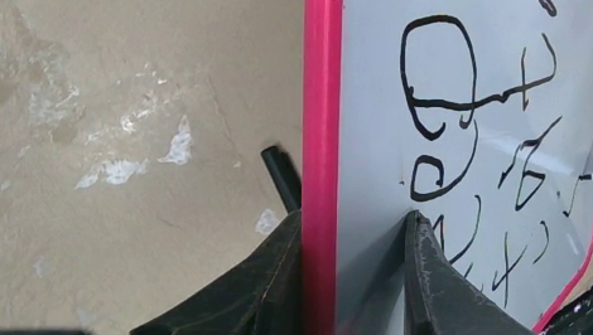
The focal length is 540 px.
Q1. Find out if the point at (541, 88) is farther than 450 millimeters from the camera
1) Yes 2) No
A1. 2) No

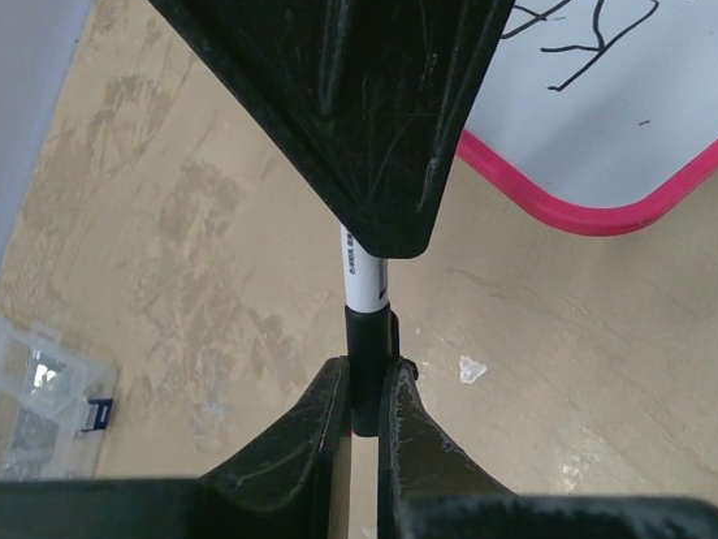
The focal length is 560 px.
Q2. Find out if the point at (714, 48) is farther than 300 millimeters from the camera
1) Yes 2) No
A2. 2) No

